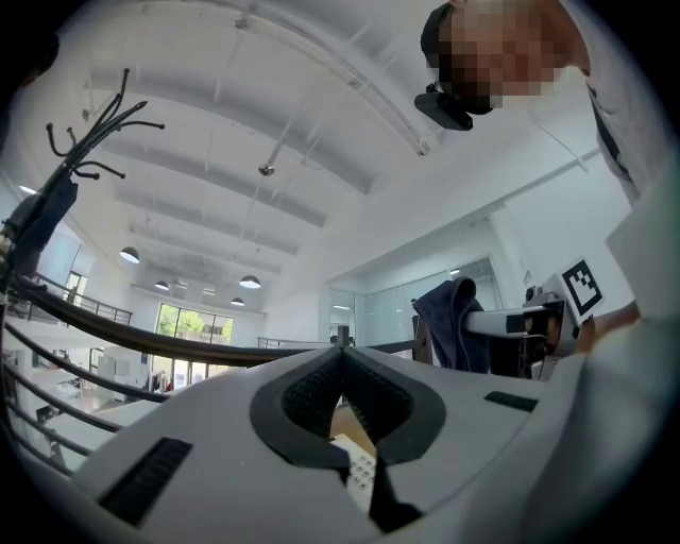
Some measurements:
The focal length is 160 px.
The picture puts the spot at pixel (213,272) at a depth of 5.5 metres.
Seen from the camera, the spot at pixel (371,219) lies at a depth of 3.0 metres.
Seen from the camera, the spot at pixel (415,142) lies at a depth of 2.0 metres.
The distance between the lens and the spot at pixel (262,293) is 6.8 metres.
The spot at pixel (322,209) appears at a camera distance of 3.9 metres.
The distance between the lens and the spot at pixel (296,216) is 3.8 metres.
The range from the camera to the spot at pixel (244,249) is 4.7 metres.
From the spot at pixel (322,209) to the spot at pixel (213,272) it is 5.2 metres.
